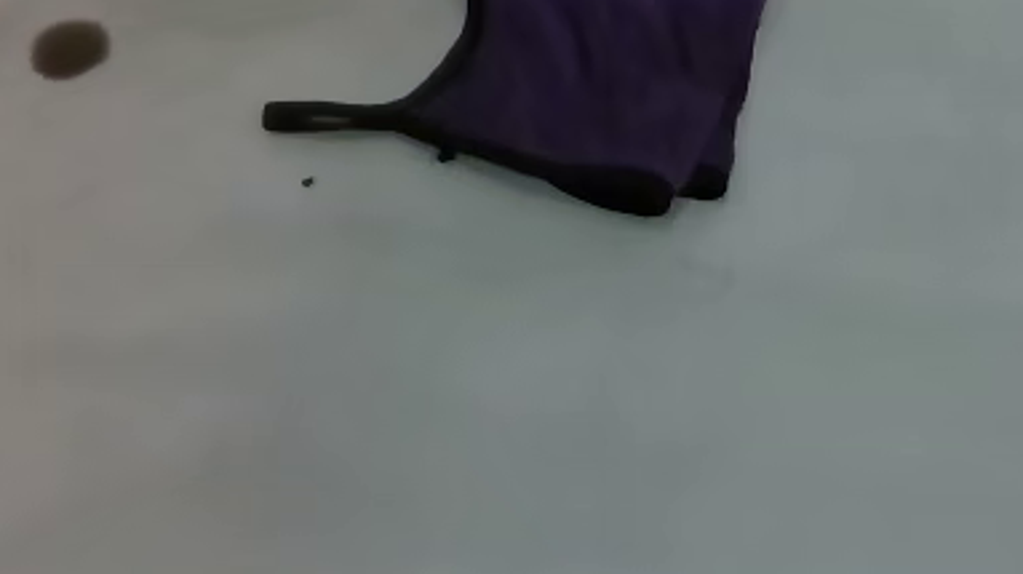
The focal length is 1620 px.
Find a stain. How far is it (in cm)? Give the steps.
Position in the image: (73, 46)
Opposite edges: (33, 49), (108, 49)
Apparent size = 108 - 33 = 75 px
Real size ~ 2.7 cm
Distance = focal length * real size / apparent size = 1620 * 2.7 / 75 = 58.3 cm
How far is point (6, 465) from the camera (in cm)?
51.1
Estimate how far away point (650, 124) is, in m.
0.58
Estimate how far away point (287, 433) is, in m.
0.52
